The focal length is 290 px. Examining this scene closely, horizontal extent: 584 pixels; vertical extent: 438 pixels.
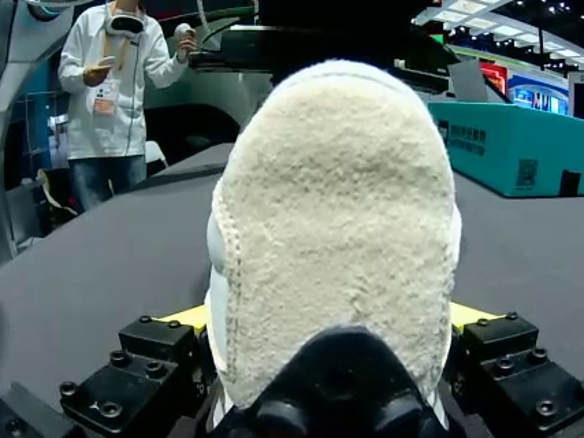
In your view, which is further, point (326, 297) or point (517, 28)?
point (517, 28)

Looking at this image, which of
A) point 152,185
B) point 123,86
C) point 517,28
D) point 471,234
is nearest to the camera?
point 471,234

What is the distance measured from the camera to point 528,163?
31.8 cm

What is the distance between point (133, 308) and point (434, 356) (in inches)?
7.10

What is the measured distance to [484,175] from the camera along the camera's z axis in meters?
0.40

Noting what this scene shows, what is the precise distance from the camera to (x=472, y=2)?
14.980 ft

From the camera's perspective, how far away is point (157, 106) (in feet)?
8.04

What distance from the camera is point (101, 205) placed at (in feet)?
1.22

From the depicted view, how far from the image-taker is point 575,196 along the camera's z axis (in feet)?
1.07

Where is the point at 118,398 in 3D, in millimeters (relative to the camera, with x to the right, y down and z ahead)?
(-42, 42, 49)

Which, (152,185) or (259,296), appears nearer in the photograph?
(259,296)

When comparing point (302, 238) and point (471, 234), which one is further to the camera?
point (471, 234)

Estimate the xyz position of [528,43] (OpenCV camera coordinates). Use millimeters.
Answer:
(6060, -4558, 4580)

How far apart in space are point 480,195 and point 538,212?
0.10 meters

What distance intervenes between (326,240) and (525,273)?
21.3 centimetres

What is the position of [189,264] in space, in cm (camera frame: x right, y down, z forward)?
(-8.4, 3.8, 22.6)

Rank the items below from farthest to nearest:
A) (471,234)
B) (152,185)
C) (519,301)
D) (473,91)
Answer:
1. (473,91)
2. (152,185)
3. (471,234)
4. (519,301)

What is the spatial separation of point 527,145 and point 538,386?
416mm

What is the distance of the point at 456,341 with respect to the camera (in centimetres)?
7.8

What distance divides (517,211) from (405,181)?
1.168ft

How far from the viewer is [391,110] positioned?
0.06 meters

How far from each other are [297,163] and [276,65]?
0.08 meters

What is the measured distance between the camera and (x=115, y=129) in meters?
0.95
